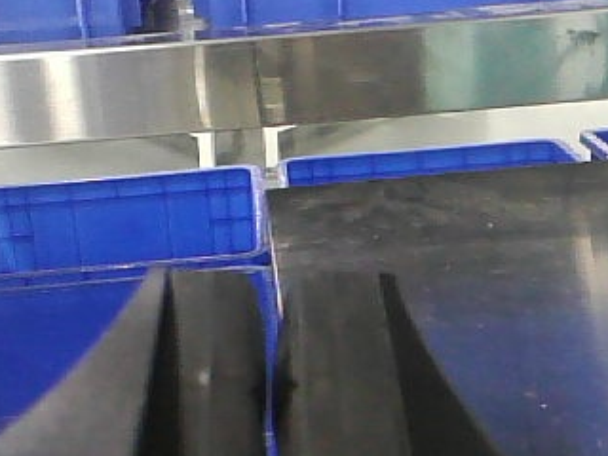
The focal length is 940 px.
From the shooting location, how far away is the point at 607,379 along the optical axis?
1.331ft

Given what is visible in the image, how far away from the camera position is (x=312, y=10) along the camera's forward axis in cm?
63.1

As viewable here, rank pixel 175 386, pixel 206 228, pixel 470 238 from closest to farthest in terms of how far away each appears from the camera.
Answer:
pixel 175 386
pixel 470 238
pixel 206 228

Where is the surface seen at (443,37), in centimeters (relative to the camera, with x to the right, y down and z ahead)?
(8.7, -11.8, 57.8)

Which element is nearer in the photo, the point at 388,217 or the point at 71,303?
the point at 388,217

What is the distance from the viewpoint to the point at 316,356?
0.101m

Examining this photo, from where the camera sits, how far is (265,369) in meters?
0.105

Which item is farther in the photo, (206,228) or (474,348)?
(206,228)

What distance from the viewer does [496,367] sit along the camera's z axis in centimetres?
41.8

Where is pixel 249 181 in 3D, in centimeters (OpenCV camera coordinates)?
(-8.1, -7.0, 141.9)

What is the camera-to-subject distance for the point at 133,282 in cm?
107.1

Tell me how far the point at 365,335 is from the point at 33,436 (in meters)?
0.038

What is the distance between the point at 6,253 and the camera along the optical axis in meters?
1.371

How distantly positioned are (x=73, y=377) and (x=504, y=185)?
535 mm

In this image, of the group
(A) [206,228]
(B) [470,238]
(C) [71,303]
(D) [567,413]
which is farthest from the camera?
(A) [206,228]

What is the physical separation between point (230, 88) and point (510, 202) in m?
0.184

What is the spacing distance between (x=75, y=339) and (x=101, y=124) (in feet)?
1.737

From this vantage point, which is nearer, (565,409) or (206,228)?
(565,409)

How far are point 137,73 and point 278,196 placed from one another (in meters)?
0.121

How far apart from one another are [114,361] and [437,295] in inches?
15.53

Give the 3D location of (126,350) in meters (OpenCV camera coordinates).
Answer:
(-0.018, 0.012, 0.096)

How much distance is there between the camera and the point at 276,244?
54.4 centimetres

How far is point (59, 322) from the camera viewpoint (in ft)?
3.441
